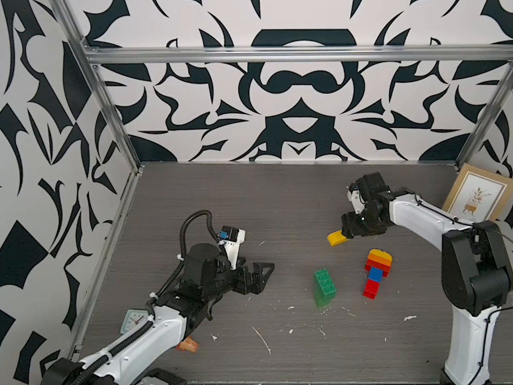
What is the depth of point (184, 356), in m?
0.83
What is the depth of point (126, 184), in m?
1.24
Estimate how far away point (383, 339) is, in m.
0.85
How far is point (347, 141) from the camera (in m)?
1.21
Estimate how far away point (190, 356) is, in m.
0.83
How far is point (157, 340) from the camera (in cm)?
53.8
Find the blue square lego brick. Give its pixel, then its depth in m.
(373, 275), 0.963 m
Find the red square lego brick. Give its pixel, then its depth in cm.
(370, 290), 90.6 cm
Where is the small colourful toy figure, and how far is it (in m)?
(188, 344), 0.823 m
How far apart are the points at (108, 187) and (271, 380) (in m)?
0.77
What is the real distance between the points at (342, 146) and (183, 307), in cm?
81.3
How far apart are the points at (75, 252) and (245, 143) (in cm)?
61.5
